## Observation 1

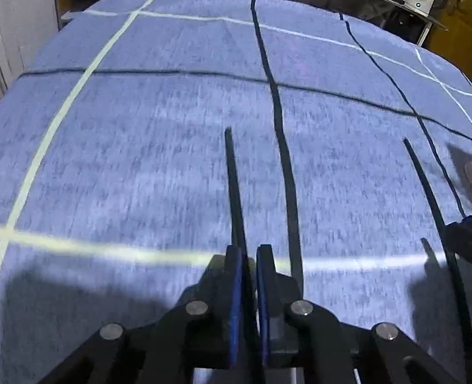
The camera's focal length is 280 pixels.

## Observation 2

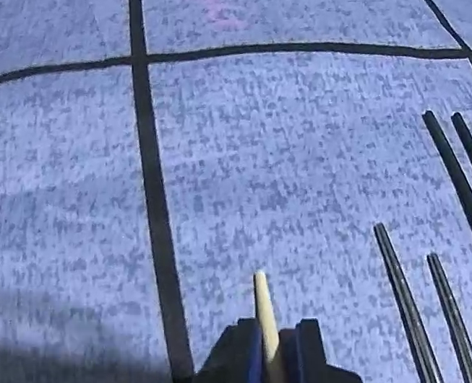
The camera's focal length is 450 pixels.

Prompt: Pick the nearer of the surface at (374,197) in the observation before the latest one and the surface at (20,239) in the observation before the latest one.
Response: The surface at (20,239) in the observation before the latest one.

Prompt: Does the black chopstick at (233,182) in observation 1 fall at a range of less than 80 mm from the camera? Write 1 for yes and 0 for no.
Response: 0

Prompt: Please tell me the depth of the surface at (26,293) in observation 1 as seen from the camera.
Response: 101 mm.

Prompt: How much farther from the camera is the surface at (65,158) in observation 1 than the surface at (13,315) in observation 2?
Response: 30 mm.

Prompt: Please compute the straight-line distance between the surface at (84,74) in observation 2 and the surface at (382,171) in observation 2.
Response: 125 mm.

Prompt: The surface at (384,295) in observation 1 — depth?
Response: 133 mm.

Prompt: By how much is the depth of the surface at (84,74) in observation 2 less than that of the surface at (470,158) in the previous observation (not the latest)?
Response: 58 mm.

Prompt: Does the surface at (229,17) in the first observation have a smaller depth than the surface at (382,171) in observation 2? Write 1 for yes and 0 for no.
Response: 0

